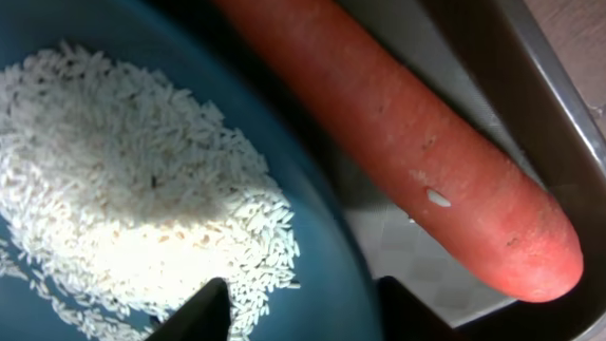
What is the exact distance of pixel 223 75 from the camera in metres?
0.09

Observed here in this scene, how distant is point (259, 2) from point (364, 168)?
0.05m

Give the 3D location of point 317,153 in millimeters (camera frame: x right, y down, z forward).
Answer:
(5, -5, 109)

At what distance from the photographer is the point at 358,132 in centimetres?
8.1

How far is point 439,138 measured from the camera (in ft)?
0.26

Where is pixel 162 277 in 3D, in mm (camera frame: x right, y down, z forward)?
(-53, 40, 129)

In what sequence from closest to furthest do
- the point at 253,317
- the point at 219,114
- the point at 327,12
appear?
1. the point at 327,12
2. the point at 219,114
3. the point at 253,317

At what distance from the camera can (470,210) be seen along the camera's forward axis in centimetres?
8.1

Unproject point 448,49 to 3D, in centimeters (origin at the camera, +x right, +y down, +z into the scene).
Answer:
(3.8, -3.2, 9.0)

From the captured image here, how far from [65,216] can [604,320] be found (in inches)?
7.10

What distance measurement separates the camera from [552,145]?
0.09 m

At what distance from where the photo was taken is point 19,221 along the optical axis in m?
0.13

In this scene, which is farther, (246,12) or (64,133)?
(64,133)

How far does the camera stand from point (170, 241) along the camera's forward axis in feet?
0.39

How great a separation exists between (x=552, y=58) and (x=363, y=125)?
0.05 m

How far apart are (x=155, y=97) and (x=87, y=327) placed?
0.416 feet

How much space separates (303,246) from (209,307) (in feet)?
0.15

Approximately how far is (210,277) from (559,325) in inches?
4.83

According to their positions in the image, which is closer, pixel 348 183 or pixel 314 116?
pixel 314 116

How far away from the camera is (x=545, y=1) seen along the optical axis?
85mm

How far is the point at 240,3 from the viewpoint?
77 mm

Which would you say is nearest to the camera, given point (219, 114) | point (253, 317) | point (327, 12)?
point (327, 12)

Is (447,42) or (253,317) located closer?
(447,42)
